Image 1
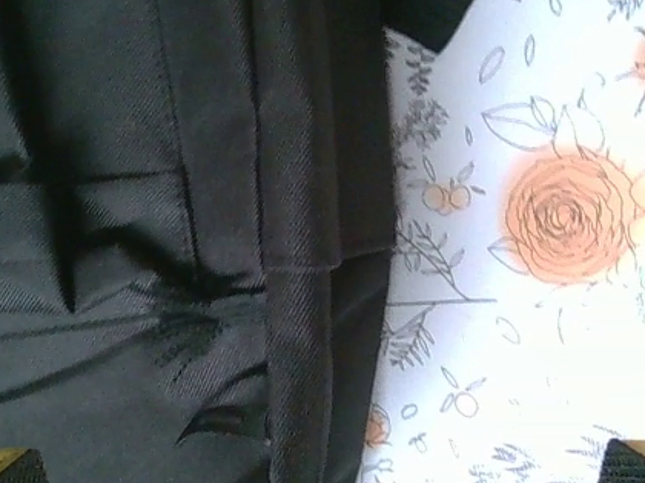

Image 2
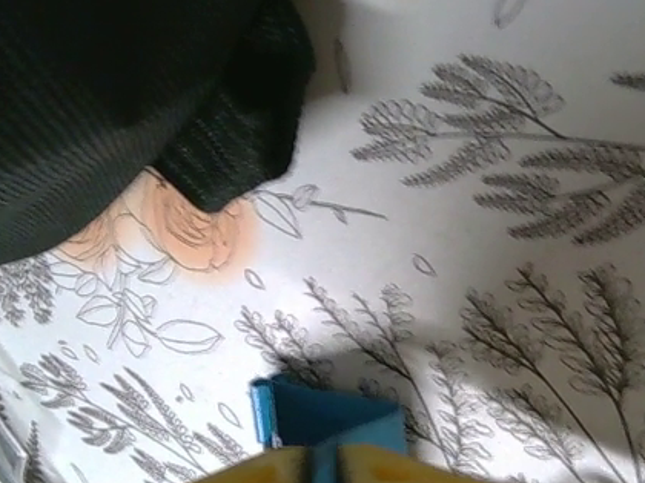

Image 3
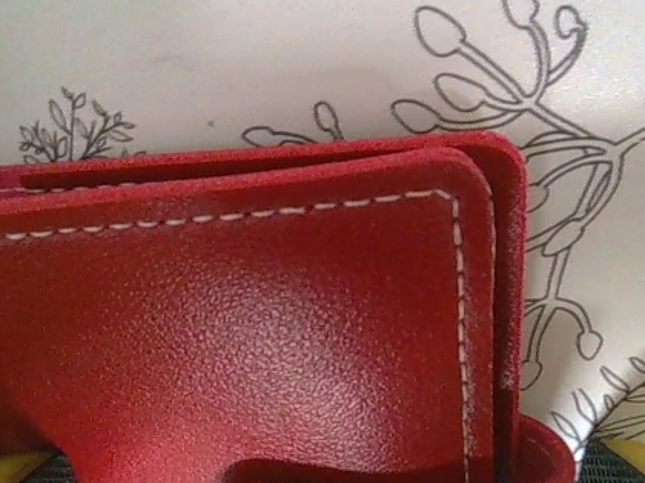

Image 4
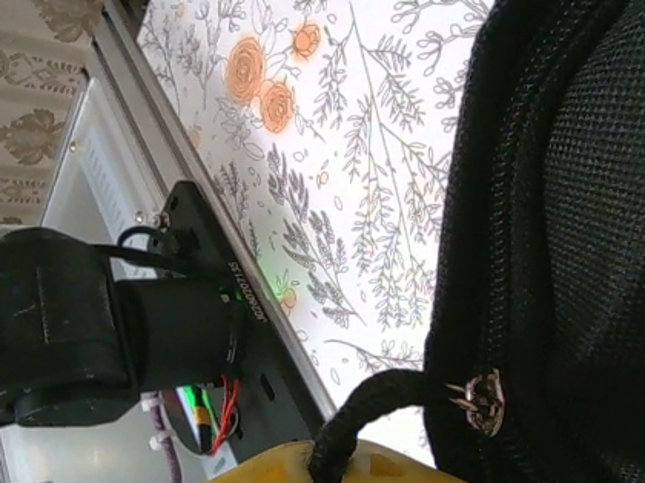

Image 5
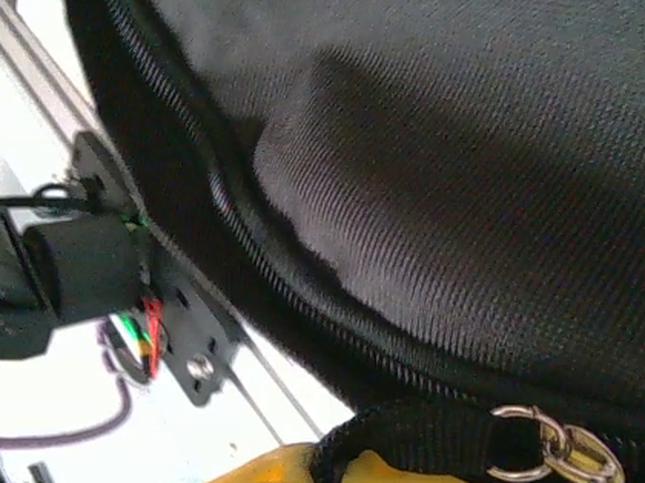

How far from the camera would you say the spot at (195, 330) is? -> approximately 334mm
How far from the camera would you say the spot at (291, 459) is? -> approximately 83mm
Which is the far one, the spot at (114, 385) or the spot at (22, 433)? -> the spot at (22, 433)
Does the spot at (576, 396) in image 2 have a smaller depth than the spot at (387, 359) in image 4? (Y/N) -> Y
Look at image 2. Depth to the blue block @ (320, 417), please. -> approximately 118mm
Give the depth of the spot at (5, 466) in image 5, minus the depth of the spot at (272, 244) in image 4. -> 398mm
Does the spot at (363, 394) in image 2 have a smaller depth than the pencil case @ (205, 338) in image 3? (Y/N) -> N
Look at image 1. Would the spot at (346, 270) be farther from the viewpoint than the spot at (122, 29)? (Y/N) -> N
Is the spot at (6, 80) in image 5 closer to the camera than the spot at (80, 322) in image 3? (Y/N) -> N
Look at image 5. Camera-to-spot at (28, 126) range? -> approximately 492mm
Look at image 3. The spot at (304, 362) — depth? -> approximately 71mm
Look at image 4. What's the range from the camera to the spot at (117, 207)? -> approximately 486mm
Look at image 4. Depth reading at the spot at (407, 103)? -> approximately 261mm
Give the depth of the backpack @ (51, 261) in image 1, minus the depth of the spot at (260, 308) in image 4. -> -103mm
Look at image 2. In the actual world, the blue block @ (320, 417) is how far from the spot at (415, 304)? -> approximately 32mm
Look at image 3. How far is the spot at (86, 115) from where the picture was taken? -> approximately 71mm
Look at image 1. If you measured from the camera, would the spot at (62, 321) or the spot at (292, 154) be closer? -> the spot at (292, 154)
